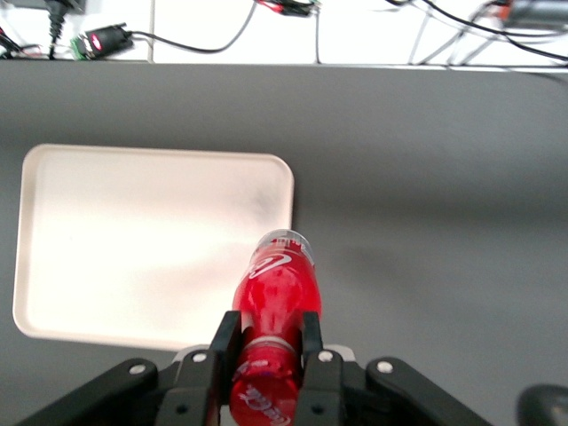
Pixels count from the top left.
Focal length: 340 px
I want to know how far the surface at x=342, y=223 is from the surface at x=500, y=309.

The straight-line distance between the surface at x=342, y=223 and the surface at x=500, y=309 is 23 cm.

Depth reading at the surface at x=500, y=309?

Judging by eye, the surface at x=500, y=309 is 44 cm from the camera.

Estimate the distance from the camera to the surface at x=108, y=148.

In this image, the depth of the surface at x=108, y=148 is roughly 46 cm.

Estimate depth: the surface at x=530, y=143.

In this image, the depth of the surface at x=530, y=143 is roughly 43 cm.

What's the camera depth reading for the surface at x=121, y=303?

Relative to the camera, the surface at x=121, y=303 sits at a depth of 46 cm.

